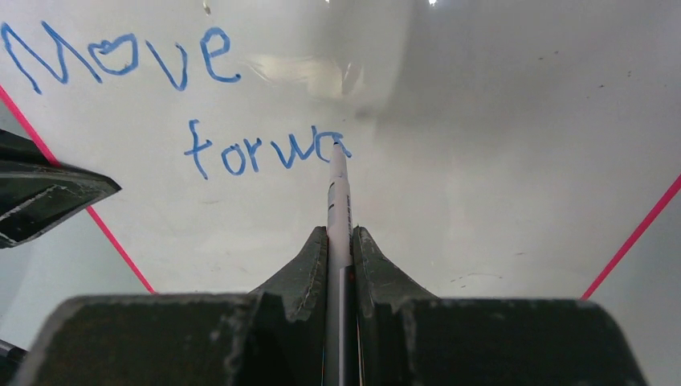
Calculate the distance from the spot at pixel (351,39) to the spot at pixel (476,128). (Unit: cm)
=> 9.0cm
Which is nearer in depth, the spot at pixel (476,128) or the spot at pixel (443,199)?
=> the spot at pixel (476,128)
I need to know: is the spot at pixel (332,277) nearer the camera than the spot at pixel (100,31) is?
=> yep
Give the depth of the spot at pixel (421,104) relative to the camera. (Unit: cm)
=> 19.7cm
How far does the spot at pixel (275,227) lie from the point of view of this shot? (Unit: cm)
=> 27.6cm
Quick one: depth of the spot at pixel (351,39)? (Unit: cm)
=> 17.6cm
